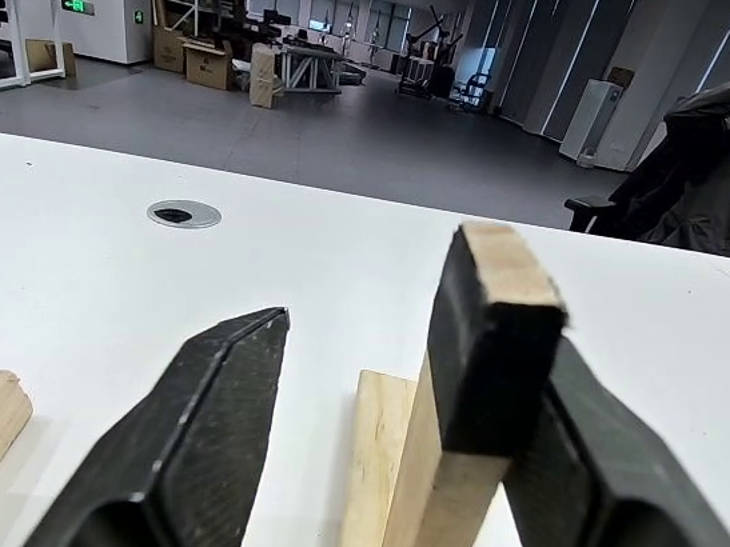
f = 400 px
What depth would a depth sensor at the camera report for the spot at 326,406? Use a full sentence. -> From the viewpoint of this photo, the spot at 326,406 is 195mm away.
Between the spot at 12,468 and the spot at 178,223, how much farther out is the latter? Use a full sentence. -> The depth gap between the spot at 12,468 and the farther spot at 178,223 is 181mm.
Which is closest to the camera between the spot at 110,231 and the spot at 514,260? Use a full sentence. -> In the comparison between the spot at 110,231 and the spot at 514,260, the closer to the camera is the spot at 514,260.
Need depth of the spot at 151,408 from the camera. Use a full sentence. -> The distance from the camera to the spot at 151,408 is 61mm.
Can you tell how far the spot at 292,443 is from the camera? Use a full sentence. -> Along the camera's viewing axis, the spot at 292,443 is 175mm out.
